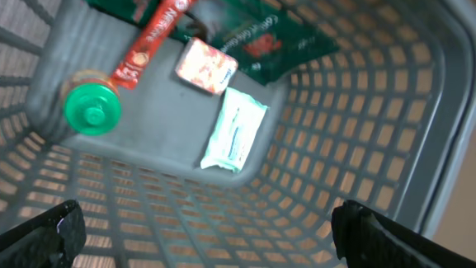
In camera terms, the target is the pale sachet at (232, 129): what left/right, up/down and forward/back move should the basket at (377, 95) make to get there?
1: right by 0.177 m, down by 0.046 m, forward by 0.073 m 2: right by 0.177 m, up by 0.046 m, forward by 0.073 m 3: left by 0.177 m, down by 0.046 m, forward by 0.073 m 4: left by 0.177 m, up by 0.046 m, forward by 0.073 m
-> 3
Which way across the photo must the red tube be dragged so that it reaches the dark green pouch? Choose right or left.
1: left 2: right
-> 2
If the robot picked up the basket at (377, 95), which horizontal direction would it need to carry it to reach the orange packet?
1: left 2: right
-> 1
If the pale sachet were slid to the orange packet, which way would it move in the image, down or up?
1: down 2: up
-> 2
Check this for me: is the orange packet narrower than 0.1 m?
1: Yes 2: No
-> 1
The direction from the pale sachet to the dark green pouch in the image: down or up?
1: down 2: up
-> 2
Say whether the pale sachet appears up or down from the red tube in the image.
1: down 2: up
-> 1
